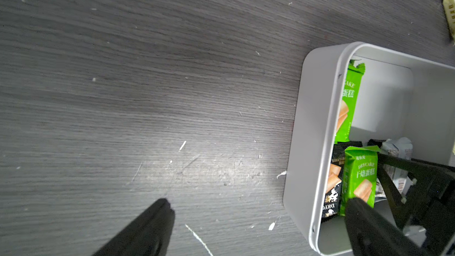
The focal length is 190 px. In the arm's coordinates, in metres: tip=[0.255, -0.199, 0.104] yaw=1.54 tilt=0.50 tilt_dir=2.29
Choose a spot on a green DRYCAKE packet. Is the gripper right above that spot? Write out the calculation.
Green DRYCAKE packet: pixel (354, 73)
Spot straight below the gripper: (217, 149)
Gap right in the image ≈ 0.127 m
Gap up in the image ≈ 0.068 m
Image right, in the arm's axes = (cos(yaw), sin(yaw)) = (cos(1.54), sin(1.54)) = (0.031, 1.000)
Image up, in the arm's axes = (-sin(yaw), cos(yaw)) = (-1.000, 0.031)
Move = gap right * image right + gap up * image up = 0.127 * (0.031, 1.000) + 0.068 * (-1.000, 0.031) = (-0.064, 0.129) m
Target = tip + move = (0.255, -0.199) + (-0.064, 0.129) = (0.191, -0.070) m
Distance to move = sqrt((-0.064)^2 + 0.129^2) = 0.144 m
Lined up (within 0.02 m)? 0.144 >= 0.02, so no
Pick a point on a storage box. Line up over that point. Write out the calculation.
Storage box: pixel (413, 91)
Spot straight below the gripper: (217, 149)
Gap right in the image ≈ 0.271 m
Gap up in the image ≈ 0.046 m
Image right, in the arm's axes = (cos(yaw), sin(yaw)) = (cos(1.54), sin(1.54)) = (0.031, 1.000)
Image up, in the arm's axes = (-sin(yaw), cos(yaw)) = (-1.000, 0.031)
Move = gap right * image right + gap up * image up = 0.271 * (0.031, 1.000) + 0.046 * (-1.000, 0.031) = (-0.038, 0.272) m
Target = tip + move = (0.255, -0.199) + (-0.038, 0.272) = (0.217, 0.073) m
Distance to move = sqrt((-0.038)^2 + 0.272^2) = 0.275 m
Lined up already (within 0.02 m)? 0.275 >= 0.02, so no
